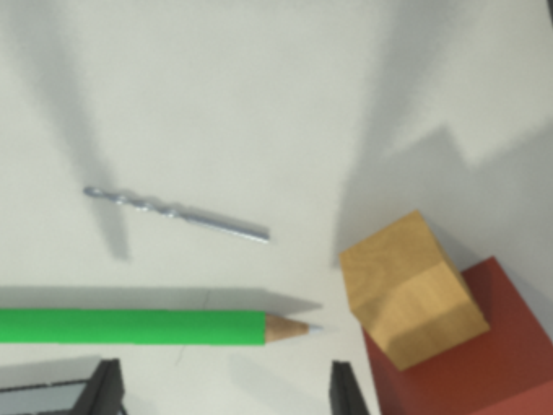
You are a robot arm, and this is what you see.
From where the picture was taken, the surface at x=25, y=414 is about 18.5 cm away.
The camera is separated from the marker at x=114, y=326 by 17.0 cm.
The camera's distance to the surface at x=387, y=204 is greater than its distance to the surface at x=391, y=59 by 2.1 cm.
Relative to the camera, the surface at x=433, y=46 sits at a depth of 13.7 cm.
From where the picture was taken, the surface at x=77, y=46 is about 13.6 cm away.
The distance from the camera to the surface at x=378, y=215 comes out to 16.2 cm.
The distance from the camera to the surface at x=54, y=248 comes out to 16.7 cm.
From the marker at x=114, y=326 to the surface at x=54, y=248 it is 3.4 cm.
